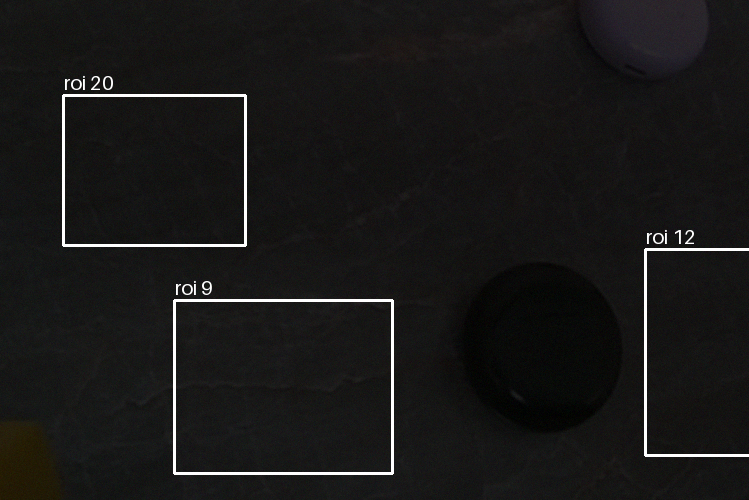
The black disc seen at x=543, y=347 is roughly 4.8 centimeters across.
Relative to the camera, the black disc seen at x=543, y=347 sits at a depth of 25.2 centimeters.
